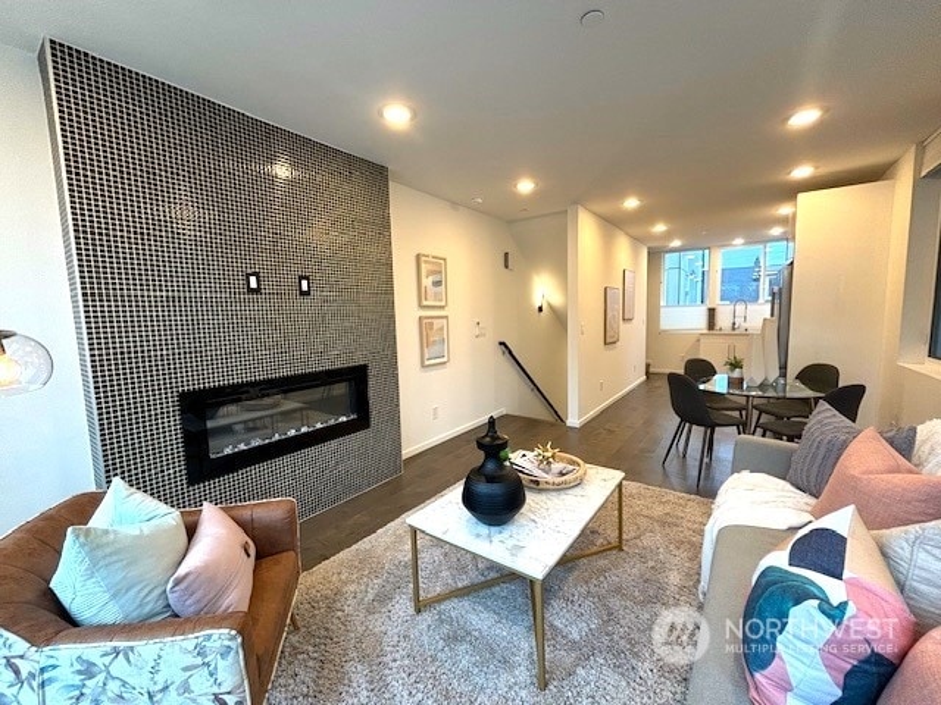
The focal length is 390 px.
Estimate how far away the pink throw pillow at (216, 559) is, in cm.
117.4
